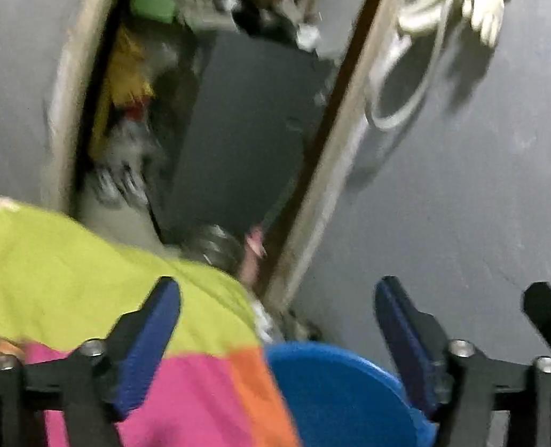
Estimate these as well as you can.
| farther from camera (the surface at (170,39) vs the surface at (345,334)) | the surface at (170,39) |
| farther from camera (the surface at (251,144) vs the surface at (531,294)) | the surface at (251,144) |
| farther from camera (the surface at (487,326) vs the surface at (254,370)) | the surface at (487,326) |
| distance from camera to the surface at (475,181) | 25 inches |
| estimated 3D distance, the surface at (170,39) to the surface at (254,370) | 70 inches |
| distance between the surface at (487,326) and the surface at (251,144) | 37 inches |
